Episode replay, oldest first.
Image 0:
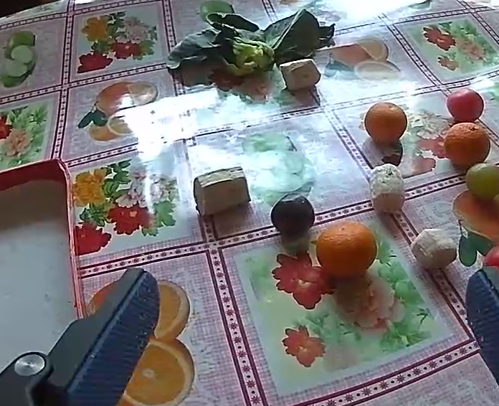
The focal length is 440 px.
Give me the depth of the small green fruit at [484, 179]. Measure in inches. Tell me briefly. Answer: Maybe 10.9 inches.
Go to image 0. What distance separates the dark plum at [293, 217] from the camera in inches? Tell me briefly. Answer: Estimated at 10.9 inches.
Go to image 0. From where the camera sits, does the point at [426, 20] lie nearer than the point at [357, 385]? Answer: no
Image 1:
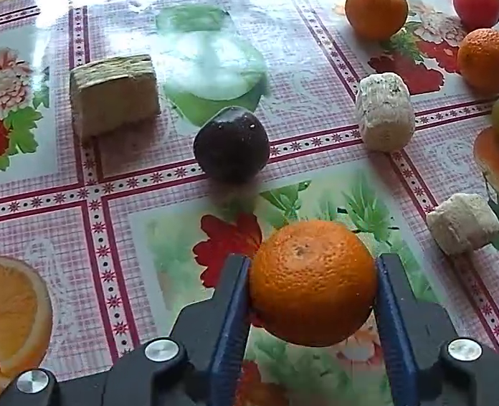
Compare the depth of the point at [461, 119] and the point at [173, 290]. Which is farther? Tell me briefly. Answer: The point at [461, 119] is farther.
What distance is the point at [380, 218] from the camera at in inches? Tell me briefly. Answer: Approximately 6.5 inches.
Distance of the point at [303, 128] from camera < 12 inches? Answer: yes
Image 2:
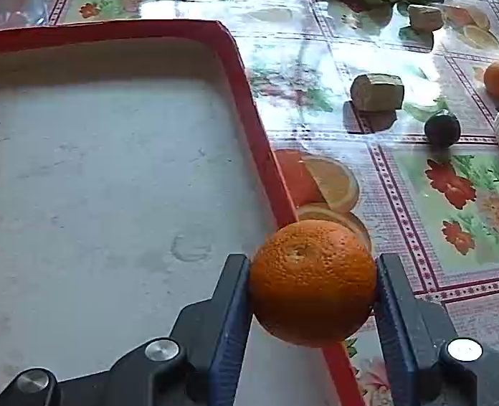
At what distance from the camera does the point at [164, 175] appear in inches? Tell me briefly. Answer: The depth is 9.8 inches.
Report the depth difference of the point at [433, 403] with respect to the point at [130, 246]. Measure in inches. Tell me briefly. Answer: -5.8 inches, approximately.
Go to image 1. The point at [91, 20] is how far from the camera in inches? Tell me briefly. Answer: That's 8.2 inches.
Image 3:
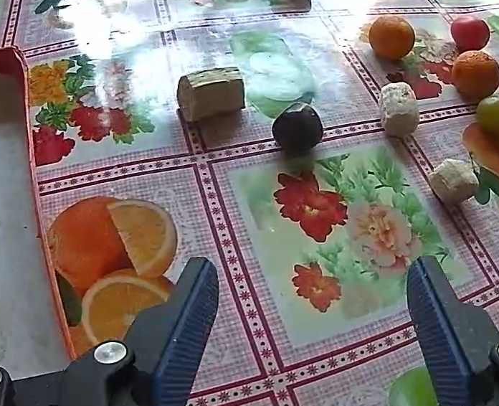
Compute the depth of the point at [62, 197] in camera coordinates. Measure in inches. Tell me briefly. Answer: Estimated at 8.6 inches.
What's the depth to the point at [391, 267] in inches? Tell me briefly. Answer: 8.2 inches, roughly.
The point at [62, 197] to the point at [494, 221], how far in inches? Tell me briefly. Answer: Looks like 9.4 inches.
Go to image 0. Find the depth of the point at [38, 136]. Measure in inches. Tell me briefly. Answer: That's 15.7 inches.
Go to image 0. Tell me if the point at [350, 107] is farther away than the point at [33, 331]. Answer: yes
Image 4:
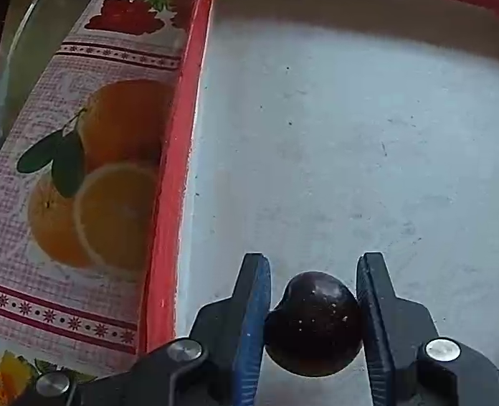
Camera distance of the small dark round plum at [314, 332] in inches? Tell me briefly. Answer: Somewhere near 4.3 inches.
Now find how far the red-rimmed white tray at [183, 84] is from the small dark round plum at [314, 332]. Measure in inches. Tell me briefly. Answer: It's about 3.7 inches.
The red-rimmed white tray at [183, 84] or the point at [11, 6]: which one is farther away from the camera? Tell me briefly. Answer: The point at [11, 6].
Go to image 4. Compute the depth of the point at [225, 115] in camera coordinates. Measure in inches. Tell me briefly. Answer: About 7.1 inches from the camera.
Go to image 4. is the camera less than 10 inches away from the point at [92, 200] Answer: yes
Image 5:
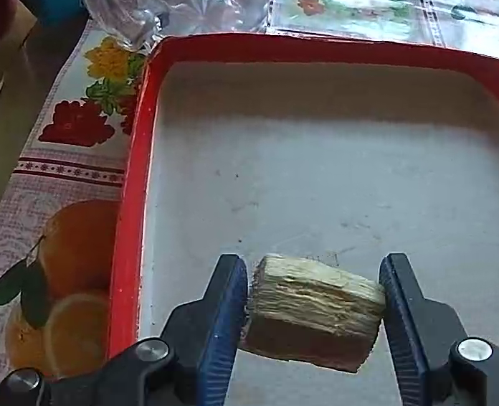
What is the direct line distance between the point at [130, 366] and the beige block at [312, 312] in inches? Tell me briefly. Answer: Around 1.9 inches.
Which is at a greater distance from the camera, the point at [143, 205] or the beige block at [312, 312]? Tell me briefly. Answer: The point at [143, 205], it's more distant.
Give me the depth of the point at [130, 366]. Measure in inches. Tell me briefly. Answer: 3.2 inches from the camera.
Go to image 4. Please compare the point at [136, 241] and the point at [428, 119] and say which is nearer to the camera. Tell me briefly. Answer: Looks like the point at [136, 241].
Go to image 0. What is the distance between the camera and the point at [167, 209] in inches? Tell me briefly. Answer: Around 12.3 inches.
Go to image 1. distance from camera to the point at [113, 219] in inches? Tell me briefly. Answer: I'd say 6.1 inches.
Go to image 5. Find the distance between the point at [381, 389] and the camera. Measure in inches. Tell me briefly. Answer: It's about 6.1 inches away.
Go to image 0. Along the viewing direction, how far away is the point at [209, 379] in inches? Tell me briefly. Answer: I'd estimate 8.7 inches.
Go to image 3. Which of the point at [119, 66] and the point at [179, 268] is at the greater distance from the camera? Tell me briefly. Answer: The more distant is the point at [119, 66].
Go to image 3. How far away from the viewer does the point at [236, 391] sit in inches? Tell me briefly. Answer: The point at [236, 391] sits about 6.8 inches away.
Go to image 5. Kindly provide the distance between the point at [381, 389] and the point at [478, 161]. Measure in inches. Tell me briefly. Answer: My estimate is 5.2 inches.
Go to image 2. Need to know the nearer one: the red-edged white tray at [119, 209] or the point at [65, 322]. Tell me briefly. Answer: That would be the point at [65, 322].
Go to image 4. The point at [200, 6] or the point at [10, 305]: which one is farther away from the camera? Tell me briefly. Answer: It would be the point at [200, 6].
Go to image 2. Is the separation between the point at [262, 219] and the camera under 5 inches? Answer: no
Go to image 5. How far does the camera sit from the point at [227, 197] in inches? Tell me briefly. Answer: Roughly 7.8 inches.
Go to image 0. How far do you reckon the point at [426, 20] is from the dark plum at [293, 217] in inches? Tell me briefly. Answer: About 13.7 inches, straight-line.
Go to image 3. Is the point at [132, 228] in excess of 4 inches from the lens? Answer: yes
